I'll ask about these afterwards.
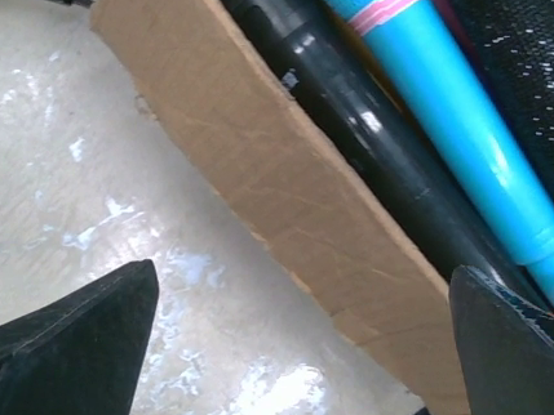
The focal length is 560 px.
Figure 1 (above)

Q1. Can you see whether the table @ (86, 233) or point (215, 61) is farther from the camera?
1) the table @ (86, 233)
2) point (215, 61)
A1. 1) the table @ (86, 233)

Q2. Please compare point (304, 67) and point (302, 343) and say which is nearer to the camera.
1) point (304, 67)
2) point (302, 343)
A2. 1) point (304, 67)

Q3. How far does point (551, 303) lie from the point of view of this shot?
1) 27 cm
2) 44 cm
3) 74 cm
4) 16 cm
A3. 1) 27 cm

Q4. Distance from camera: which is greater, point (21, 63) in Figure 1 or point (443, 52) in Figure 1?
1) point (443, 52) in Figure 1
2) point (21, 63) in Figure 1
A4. 2) point (21, 63) in Figure 1

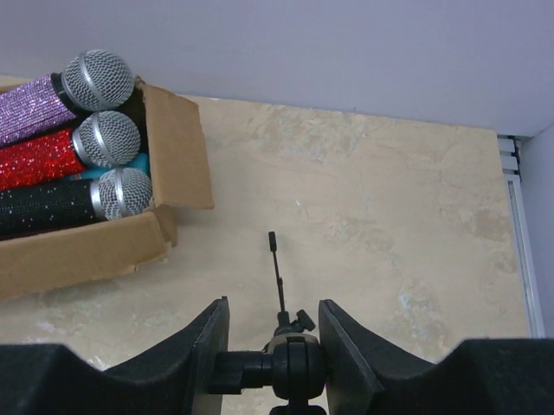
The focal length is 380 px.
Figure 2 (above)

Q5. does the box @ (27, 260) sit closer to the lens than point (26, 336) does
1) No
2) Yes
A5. 2) Yes

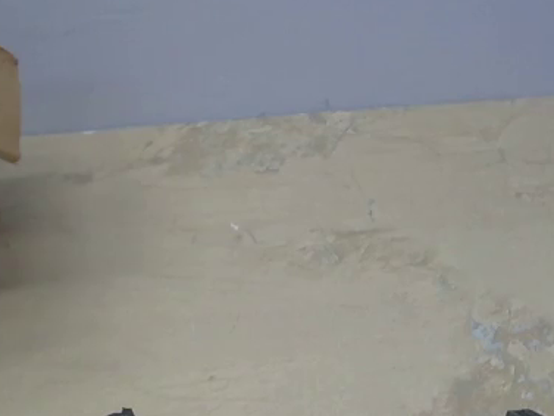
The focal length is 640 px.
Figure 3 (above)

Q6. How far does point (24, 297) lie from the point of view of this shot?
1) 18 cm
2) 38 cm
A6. 2) 38 cm

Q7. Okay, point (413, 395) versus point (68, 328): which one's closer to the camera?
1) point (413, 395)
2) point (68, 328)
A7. 1) point (413, 395)

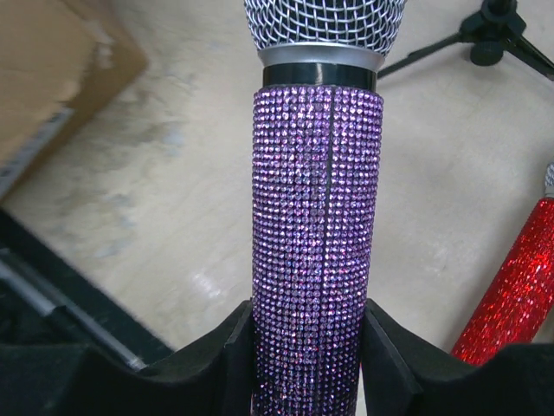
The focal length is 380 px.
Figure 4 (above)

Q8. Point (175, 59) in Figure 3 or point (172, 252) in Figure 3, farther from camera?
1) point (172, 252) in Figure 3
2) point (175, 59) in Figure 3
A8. 2) point (175, 59) in Figure 3

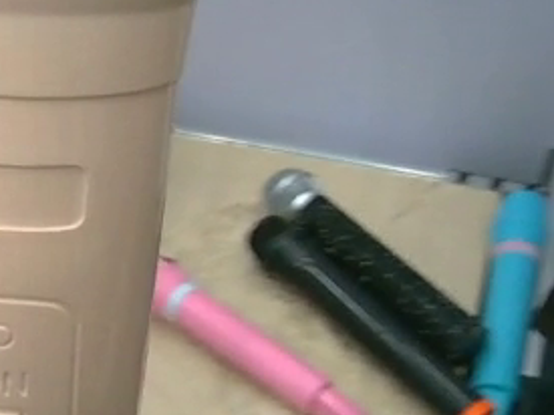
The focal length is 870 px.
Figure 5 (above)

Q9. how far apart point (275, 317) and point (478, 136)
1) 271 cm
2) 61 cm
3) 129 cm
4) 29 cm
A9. 4) 29 cm

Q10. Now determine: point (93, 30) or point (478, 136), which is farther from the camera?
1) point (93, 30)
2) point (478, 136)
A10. 2) point (478, 136)

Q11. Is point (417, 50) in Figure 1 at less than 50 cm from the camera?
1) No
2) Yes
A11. 2) Yes

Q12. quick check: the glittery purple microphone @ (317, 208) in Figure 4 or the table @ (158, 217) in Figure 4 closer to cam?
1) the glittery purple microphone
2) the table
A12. 1) the glittery purple microphone

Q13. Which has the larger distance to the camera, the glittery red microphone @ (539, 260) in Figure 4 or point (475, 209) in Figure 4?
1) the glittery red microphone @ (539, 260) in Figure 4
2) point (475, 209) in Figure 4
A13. 2) point (475, 209) in Figure 4

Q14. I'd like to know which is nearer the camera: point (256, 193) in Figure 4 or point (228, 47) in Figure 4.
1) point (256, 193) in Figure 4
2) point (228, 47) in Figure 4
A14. 1) point (256, 193) in Figure 4

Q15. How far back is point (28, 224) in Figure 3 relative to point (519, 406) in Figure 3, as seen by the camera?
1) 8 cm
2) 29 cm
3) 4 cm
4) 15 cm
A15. 4) 15 cm

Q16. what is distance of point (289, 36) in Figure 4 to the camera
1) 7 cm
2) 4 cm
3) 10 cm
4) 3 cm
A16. 3) 10 cm

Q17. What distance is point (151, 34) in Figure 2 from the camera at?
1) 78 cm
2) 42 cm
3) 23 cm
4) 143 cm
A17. 2) 42 cm

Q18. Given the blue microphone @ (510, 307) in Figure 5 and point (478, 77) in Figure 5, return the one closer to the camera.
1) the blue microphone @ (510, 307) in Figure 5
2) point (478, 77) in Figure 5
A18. 1) the blue microphone @ (510, 307) in Figure 5

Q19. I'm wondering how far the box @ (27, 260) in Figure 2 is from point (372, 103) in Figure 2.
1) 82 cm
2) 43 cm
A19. 2) 43 cm

